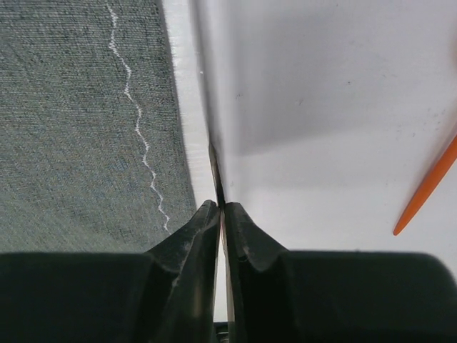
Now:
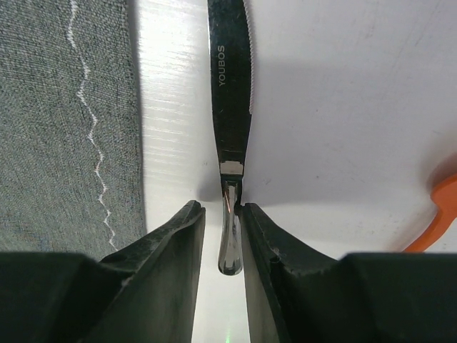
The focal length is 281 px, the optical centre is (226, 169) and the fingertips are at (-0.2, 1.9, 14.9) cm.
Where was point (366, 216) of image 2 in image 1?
[404, 116]
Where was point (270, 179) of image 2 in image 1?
[302, 98]
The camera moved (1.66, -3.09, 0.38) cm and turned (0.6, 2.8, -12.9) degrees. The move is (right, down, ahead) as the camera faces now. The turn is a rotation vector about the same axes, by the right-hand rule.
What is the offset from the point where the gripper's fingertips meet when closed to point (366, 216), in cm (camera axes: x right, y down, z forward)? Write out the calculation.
In image 1: (404, 116)
Lens distortion: small
With the camera's turn undone = (404, 116) rotated by (-0.6, -2.8, 12.9) degrees = (392, 159)
Parallax in y = 159 - 216 = -57 px
Pixels from centre = 159 - 169 = -10 px
Depth = (focal length * move down - pixels from centre * move ahead) / parallax = (281 * (-3.09) - (-10) * 0.38) / (-57) = (-868.29 - (-3.8)) / (-57) = -864.49 / (-57) = 15.2 cm
Right of the camera = (x - centre x) * depth / focal length = (366 - 226) * 15.2 / 281 = 7.6 cm
Down from the camera = (y - centre y) * depth / focal length = (216 - 169) * 15.2 / 281 = 2.5 cm
From the fingertips = (right, down, depth) - fingertips = (7.6, 2.5, 15.2) - (-0.2, 1.9, 14.9) = (7.8, 0.6, 0.3) cm
Would the fingertips close on that exact spot? no
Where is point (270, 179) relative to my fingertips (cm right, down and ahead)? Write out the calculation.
In image 1: (302, 98)
Lens distortion: small
With the camera's turn undone = (302, 98) rotated by (-0.6, -2.8, 12.9) degrees = (301, 119)
Parallax in y = 119 - 179 = -60 px
Pixels from centre = 119 - 169 = -50 px
Depth = (focal length * move down - pixels from centre * move ahead) / parallax = (281 * (-3.09) - (-50) * 0.38) / (-60) = (-868.29 - (-19)) / (-60) = -849.29 / (-60) = 14.2 cm
Right of the camera = (x - centre x) * depth / focal length = (270 - 226) * 14.2 / 281 = 2.2 cm
Down from the camera = (y - centre y) * depth / focal length = (179 - 169) * 14.2 / 281 = 0.5 cm
From the fingertips = (right, down, depth) - fingertips = (2.2, 0.5, 14.2) - (-0.2, 1.9, 14.9) = (2.4, -1.4, -0.7) cm
Would the fingertips close on that exact spot? maybe
